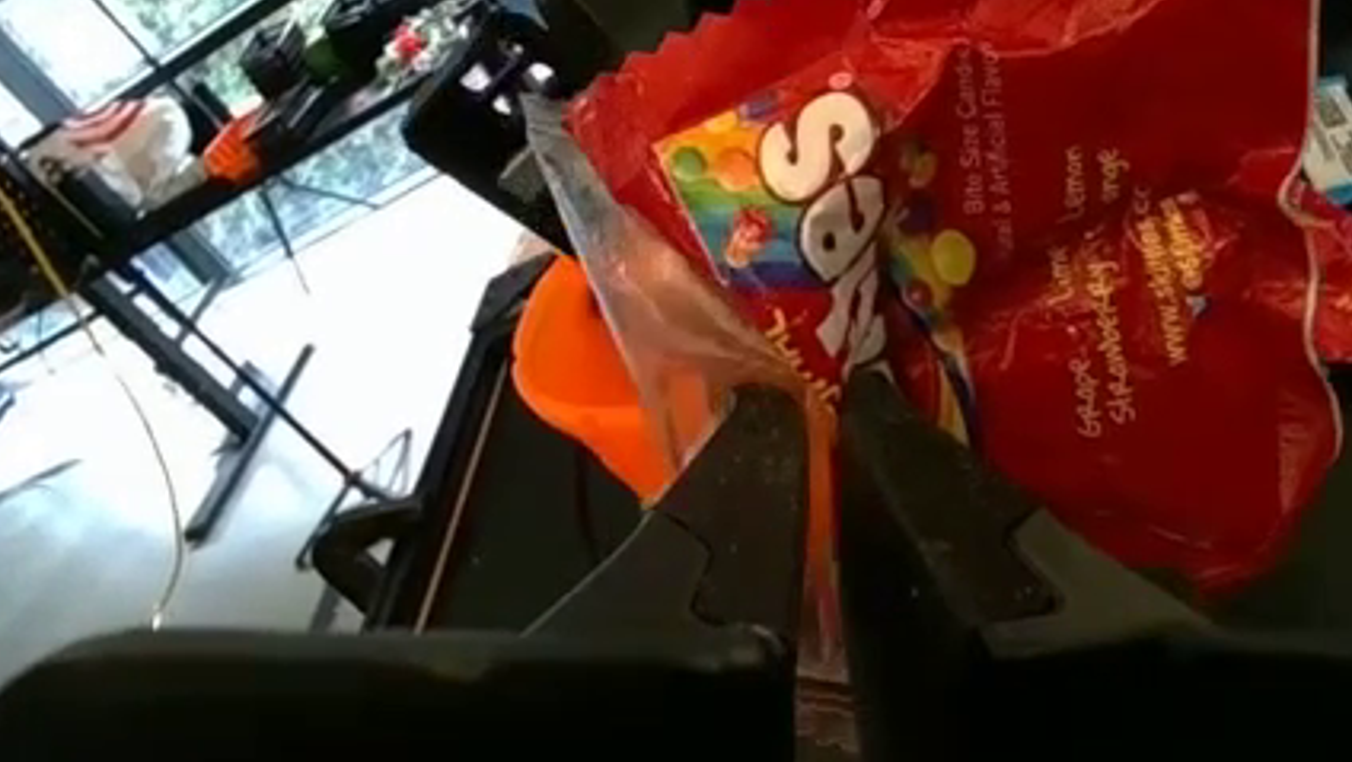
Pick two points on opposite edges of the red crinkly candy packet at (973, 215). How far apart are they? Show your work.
Physical size ≈ 6.0 cm
Edges: (658, 226), (1279, 206)
Size in the image = sqrt((1279 - 658)^2 + (226 - 206)^2) = 621 px
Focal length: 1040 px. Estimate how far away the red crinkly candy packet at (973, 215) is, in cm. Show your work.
Distance = focal length * physical size / size in the image = 1040 * 6.0 / 621 = 10.0 cm
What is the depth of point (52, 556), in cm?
308.9
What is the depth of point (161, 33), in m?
3.596
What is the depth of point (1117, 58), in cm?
9.8
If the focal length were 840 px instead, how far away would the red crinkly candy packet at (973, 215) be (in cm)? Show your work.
Distance = focal length * physical size / size in the image = 840 * 6.0 / 621 = 8.1 cm
